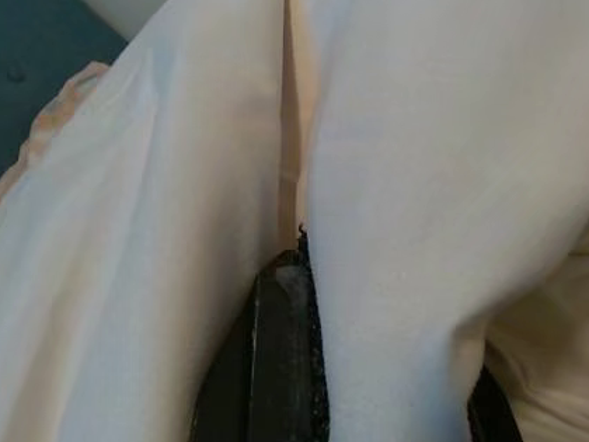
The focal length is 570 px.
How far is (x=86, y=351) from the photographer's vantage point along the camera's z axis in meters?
0.084

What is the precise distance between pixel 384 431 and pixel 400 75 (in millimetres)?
46

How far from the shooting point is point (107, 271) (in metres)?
0.096

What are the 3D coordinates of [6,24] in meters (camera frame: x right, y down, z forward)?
(-0.421, -0.287, 0.809)

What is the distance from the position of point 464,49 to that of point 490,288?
0.032 m

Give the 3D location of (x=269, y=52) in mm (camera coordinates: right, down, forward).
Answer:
(-5, -33, 111)

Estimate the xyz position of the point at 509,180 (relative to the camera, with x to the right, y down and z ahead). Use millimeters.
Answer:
(24, -5, 65)

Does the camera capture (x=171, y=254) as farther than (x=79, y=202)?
No

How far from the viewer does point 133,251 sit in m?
0.085

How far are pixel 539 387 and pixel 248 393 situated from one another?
64 mm

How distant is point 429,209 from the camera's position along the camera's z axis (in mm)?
67

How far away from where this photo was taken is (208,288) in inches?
3.23

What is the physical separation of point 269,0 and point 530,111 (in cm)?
6.8

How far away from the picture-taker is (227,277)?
85 mm

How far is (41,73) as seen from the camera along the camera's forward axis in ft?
2.709

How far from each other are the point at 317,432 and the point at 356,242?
0.074ft

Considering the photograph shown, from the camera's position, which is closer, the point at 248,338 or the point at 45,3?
the point at 248,338

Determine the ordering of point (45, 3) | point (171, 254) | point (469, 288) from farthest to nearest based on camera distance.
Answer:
point (45, 3) > point (171, 254) > point (469, 288)

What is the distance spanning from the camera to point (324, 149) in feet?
0.277

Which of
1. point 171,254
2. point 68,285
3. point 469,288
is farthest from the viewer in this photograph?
point 68,285

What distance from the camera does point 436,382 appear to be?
6.2 cm

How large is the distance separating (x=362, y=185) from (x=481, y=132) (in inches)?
0.62

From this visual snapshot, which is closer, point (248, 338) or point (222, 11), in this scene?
point (248, 338)
